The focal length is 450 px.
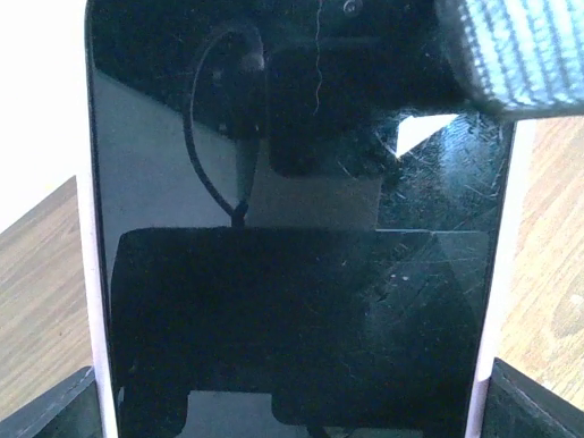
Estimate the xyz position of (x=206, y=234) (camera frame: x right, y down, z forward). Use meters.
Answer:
(-0.015, 0.003, 0.078)

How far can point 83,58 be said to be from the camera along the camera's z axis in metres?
0.071

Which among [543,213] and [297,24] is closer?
[297,24]

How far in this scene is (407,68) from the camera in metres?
0.071

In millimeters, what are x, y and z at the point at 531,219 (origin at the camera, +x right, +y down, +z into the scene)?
(201, 1, 372)

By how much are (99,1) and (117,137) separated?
2.1 centimetres

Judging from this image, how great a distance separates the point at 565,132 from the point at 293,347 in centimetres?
42.4

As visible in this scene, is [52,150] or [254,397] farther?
[52,150]

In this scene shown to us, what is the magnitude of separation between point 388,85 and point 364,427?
0.062 m

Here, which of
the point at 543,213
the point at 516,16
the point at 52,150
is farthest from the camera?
the point at 52,150

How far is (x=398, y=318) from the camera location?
0.262 ft

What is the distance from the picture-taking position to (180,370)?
0.275 ft

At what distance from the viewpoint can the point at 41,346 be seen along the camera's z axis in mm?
379

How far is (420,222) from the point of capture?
3.00 inches

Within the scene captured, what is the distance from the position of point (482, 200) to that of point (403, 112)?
0.020 metres

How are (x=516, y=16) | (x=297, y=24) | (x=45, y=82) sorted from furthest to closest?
1. (x=45, y=82)
2. (x=297, y=24)
3. (x=516, y=16)

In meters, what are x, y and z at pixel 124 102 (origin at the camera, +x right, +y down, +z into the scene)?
(-0.027, -0.019, 0.073)

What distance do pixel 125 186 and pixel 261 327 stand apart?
35mm

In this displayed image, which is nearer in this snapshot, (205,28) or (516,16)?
(516,16)

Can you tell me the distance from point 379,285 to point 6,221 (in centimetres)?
48.8

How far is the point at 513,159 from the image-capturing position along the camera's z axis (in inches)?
2.88

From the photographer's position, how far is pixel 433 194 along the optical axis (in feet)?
0.247

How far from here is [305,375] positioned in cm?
8.3
